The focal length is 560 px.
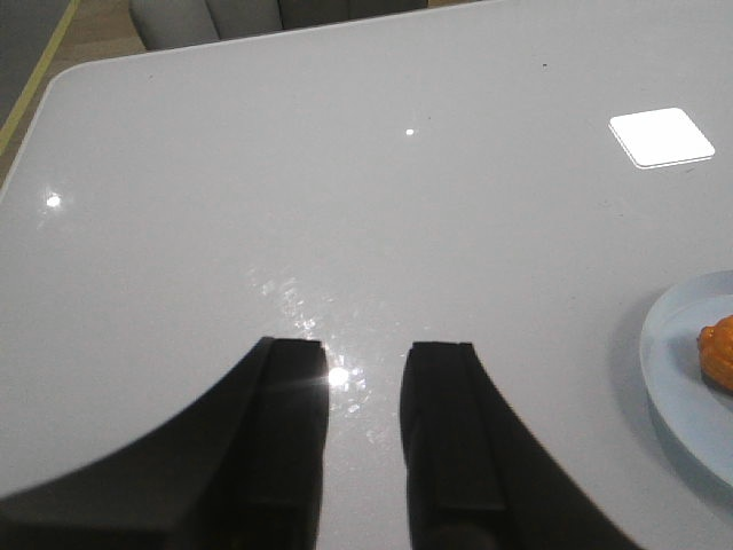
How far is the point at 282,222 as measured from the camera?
0.536 meters

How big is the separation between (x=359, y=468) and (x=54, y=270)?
34.4 cm

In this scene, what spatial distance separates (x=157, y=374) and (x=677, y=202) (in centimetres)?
46.4

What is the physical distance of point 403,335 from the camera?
0.437 m

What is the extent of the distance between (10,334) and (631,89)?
65.7cm

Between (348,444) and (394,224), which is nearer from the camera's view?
(348,444)

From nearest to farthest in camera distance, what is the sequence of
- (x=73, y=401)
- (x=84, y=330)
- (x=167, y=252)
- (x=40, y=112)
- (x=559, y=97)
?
1. (x=73, y=401)
2. (x=84, y=330)
3. (x=167, y=252)
4. (x=559, y=97)
5. (x=40, y=112)

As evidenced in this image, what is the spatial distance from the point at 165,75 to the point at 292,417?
2.462ft

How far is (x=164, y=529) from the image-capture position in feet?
0.194

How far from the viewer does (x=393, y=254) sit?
49.4 centimetres

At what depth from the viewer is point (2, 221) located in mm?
579

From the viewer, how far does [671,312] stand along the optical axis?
423 mm

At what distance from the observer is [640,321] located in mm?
427

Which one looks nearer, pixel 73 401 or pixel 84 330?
pixel 73 401

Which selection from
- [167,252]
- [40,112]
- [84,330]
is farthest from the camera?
[40,112]

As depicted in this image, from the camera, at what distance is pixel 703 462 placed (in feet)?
1.128

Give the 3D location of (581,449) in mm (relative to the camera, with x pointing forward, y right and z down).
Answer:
(367, 139, 130)

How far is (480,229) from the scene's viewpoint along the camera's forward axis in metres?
0.505

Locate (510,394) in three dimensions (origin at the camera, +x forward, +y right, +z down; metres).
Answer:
(0.396, 0.100, 0.102)

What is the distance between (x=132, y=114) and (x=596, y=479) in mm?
628

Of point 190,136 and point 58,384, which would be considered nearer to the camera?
point 58,384

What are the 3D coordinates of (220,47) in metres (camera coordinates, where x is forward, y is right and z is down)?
(0.783, -0.204, -0.280)

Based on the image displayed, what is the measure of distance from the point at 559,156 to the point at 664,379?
25.0 cm
